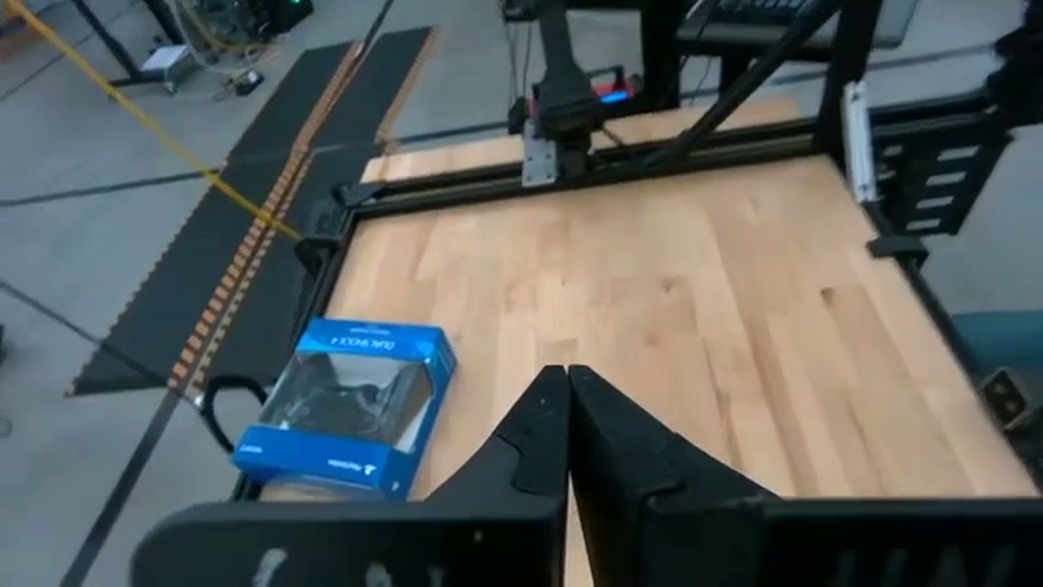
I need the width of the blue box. roughly 0.178 m
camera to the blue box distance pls roughly 0.520 m
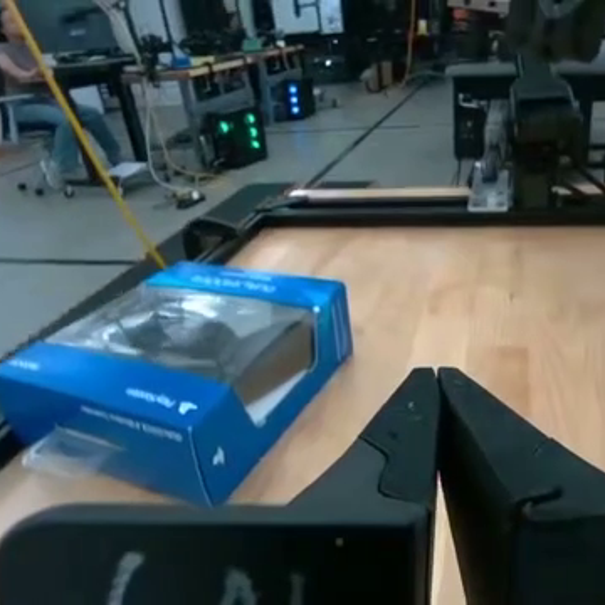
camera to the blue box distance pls roughly 0.323 m
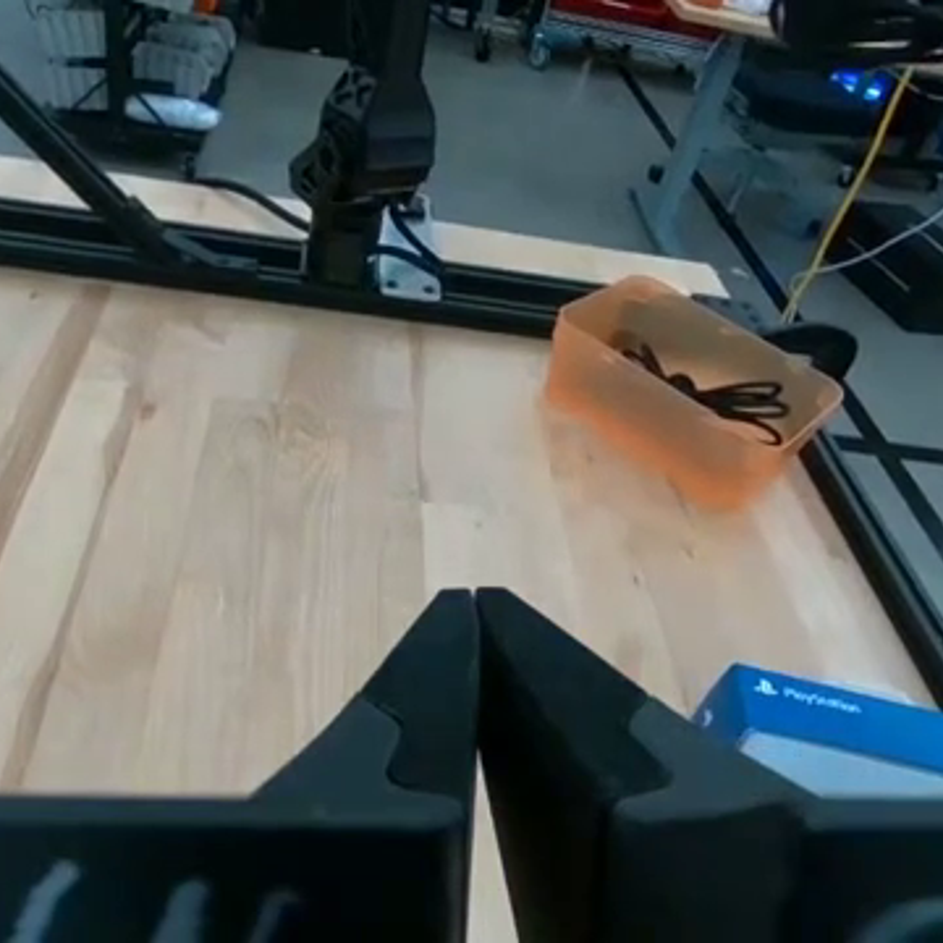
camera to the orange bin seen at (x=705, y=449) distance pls roughly 0.573 m
